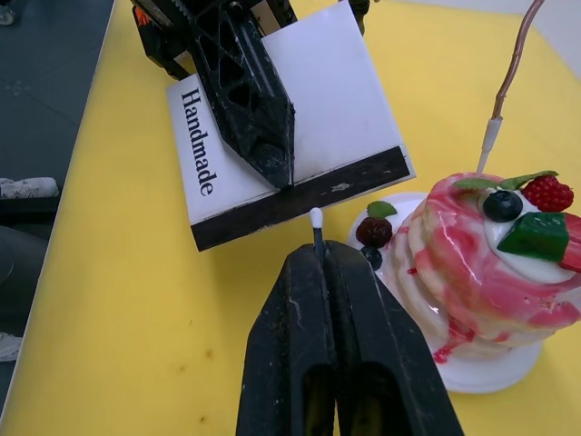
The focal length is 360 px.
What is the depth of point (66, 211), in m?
0.195
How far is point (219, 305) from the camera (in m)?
0.181
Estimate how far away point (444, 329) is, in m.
0.169
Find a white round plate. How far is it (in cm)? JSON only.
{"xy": [467, 376], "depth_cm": 17.8}
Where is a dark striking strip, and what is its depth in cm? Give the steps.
Position in the image: (386, 167)
Edge pixels: (195, 239), (404, 160)
Apparent size = √((404 - 195)² + (239 - 160)²) = 223 px
Physical size ≈ 7.9 cm
Distance = focal length × physical size / apparent size = 360 × 7.9 / 223 = 12.8 cm
